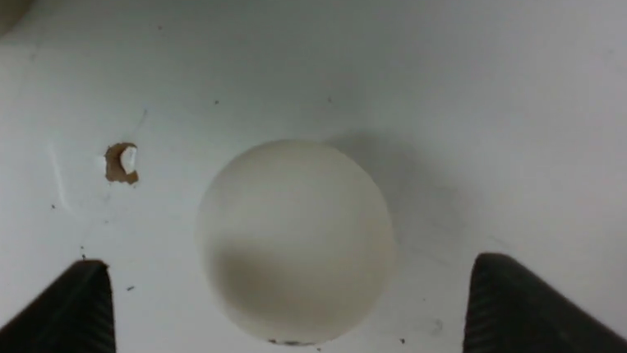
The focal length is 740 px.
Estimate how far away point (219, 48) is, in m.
0.18
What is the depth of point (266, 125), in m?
0.17
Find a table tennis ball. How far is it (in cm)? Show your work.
Position in the image: (297, 247)
Opposite edges: (264, 144), (329, 339)
Size in pixels = √((329 - 264)² + (339 - 144)²) = 206 px
Real size ≈ 4.1 cm
Depth = focal length · real size / size in pixels = 740 · 4.1 / 206 = 14.7 cm
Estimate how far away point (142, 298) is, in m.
0.17
